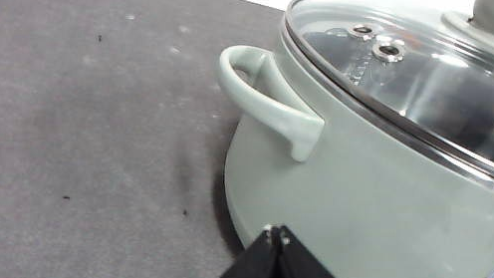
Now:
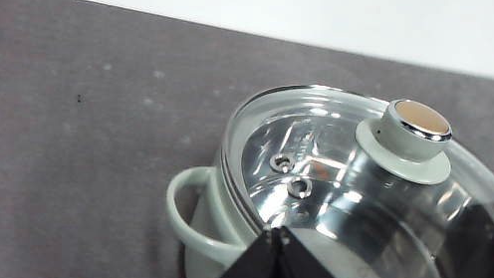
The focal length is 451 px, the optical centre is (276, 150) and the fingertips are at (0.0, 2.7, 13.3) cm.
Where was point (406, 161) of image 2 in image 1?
out of view
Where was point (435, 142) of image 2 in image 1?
out of view
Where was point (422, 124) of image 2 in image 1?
out of view
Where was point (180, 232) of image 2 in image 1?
[239, 94]
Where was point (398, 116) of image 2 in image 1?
out of view
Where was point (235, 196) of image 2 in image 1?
[305, 61]
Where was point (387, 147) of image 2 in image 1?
[486, 29]
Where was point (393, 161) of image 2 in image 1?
out of view
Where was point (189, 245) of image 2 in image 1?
[252, 110]
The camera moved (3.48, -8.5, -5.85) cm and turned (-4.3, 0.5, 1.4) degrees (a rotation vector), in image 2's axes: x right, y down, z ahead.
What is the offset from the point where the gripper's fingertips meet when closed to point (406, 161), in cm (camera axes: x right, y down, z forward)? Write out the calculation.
Match in image 1: out of view, so can't triangulate
Depth by eye ~ 29.3 cm
Right of the camera = (x - centre x) * depth / focal length = (406 - 276) * 29.3 / 451 = 8.4 cm
Down from the camera = (y - centre y) * depth / focal length = (161 - 150) * 29.3 / 451 = 0.7 cm
Offset = (right, down, depth) - fingertips = (8.4, 0.7, 29.3) - (0.0, 2.7, 13.3) = (8.4, -2.0, 16.0) cm
Would the fingertips close on that exact spot? no
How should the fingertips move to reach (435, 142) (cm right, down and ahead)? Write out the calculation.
Match in image 1: out of view, so can't triangulate
Depth by eye ~ 28.0 cm
Right of the camera = (x - centre x) * depth / focal length = (435 - 276) * 28.0 / 451 = 9.9 cm
Down from the camera = (y - centre y) * depth / focal length = (142 - 150) * 28.0 / 451 = -0.5 cm
Offset = (right, down, depth) - fingertips = (9.9, -0.5, 28.0) - (0.0, 2.7, 13.3) = (9.9, -3.2, 14.7) cm
Would the fingertips close on that exact spot? no
